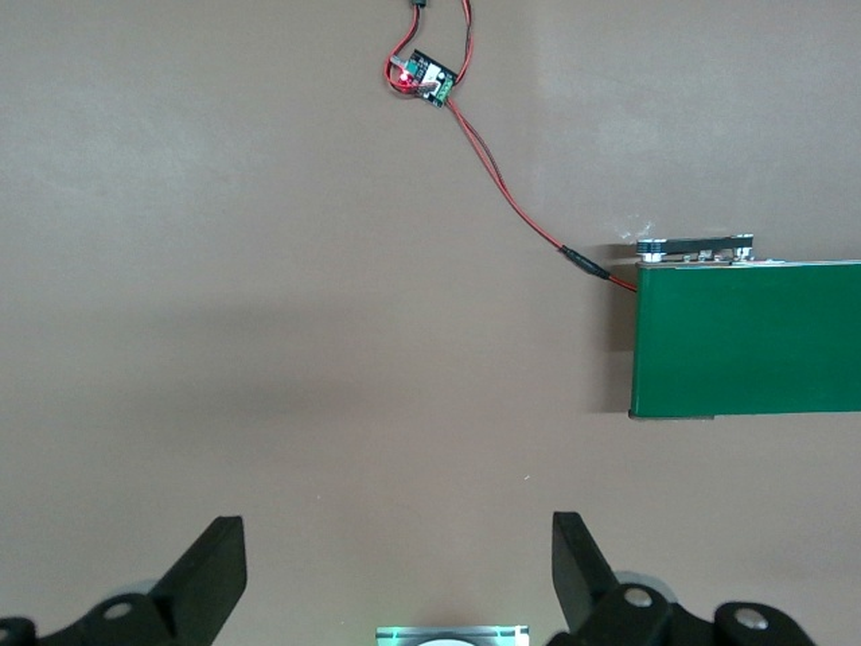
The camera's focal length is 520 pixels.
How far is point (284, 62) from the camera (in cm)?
51.3
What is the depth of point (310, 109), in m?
0.523
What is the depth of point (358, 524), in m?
0.633
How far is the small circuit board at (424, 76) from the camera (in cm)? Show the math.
Physical size ≈ 4.9 cm
Endpoints: (405, 65), (449, 92)
Size in the image = √((449 − 405)² + (92 − 65)²) = 52 px
Distance = focal length × physical size / size in the image = 520 × 4.9 / 52 = 49.0 cm
